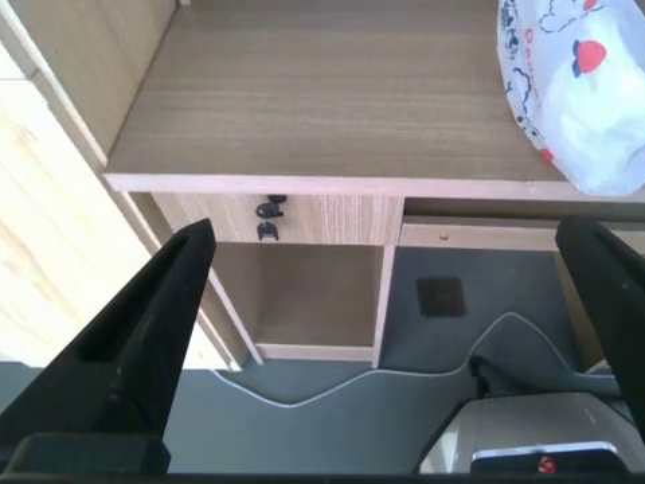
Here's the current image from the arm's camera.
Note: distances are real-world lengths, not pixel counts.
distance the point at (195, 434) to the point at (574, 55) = 0.96 m
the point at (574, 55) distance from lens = 0.36 m
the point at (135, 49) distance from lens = 0.52 m
